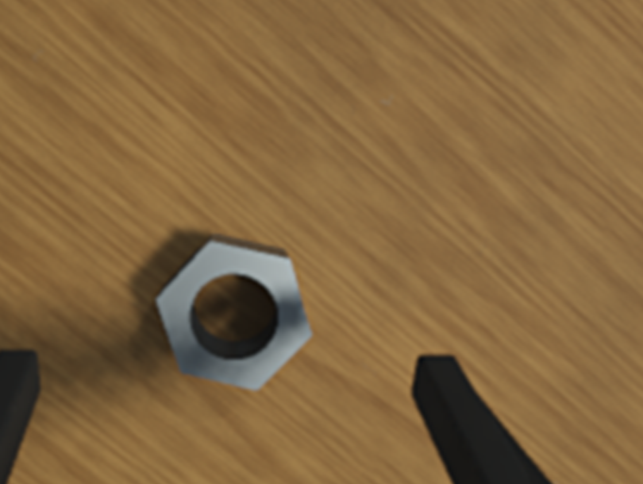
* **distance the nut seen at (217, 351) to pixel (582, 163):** 9.8 cm
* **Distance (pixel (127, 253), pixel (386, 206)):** 6.6 cm
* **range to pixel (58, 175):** 16.8 cm
